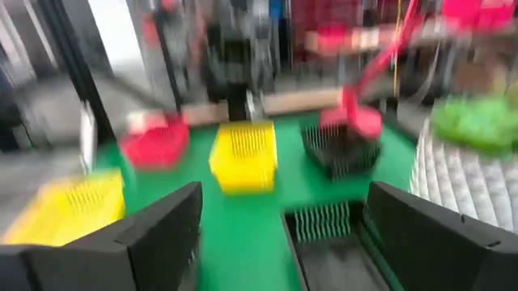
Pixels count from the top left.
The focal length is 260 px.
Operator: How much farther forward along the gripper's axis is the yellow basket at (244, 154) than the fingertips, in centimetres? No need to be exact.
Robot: About 42 cm
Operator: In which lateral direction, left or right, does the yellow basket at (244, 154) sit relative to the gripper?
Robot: Left
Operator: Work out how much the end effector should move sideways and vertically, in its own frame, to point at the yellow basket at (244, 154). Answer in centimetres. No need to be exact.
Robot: 5 cm left; 16 cm down
